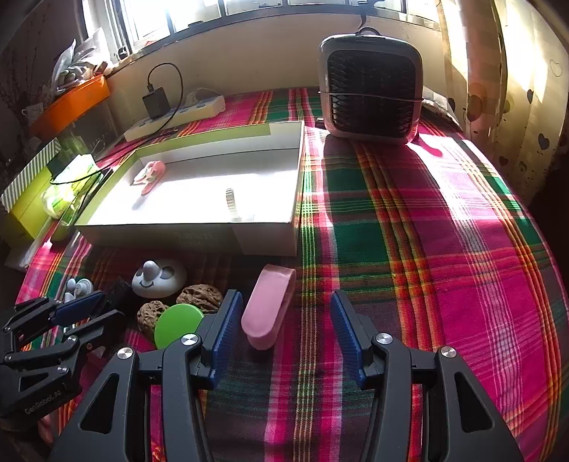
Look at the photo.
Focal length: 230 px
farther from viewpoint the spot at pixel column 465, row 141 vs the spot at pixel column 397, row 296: The spot at pixel column 465, row 141
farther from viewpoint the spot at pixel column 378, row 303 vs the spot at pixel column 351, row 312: The spot at pixel column 378, row 303
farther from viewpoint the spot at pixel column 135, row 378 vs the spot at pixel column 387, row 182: The spot at pixel column 387, row 182
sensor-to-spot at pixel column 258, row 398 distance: 9.9 centimetres
